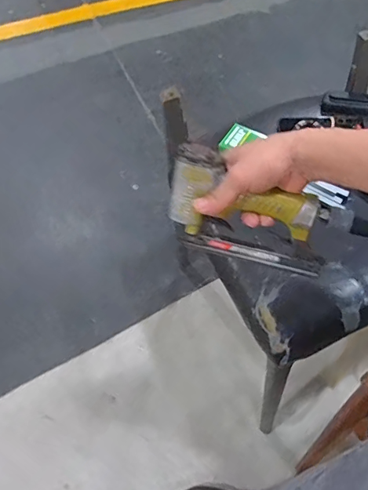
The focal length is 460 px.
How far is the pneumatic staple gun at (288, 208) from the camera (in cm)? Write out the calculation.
Endpoints: (170, 185), (315, 220)
True size ~ 17.8 cm
Apparent size = sqrt((315 - 170)**2 + (220 - 185)**2) = 149 px
Distance from the camera = focal length * true size / apparent size = 460 * 17.8 / 149 = 55.0 cm
